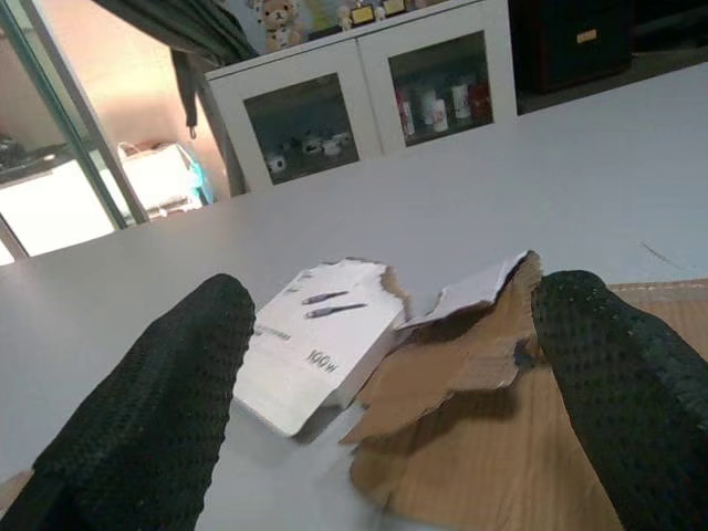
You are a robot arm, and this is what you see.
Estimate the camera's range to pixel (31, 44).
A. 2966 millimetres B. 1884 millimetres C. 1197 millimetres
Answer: C
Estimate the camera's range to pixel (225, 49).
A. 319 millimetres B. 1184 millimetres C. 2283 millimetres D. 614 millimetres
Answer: B
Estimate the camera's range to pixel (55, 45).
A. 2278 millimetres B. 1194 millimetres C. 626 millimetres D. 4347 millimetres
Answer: B
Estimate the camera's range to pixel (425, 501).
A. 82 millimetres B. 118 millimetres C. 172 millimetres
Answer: C
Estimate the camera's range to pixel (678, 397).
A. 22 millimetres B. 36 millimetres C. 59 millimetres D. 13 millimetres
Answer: C
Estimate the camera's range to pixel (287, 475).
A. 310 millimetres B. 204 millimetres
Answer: B
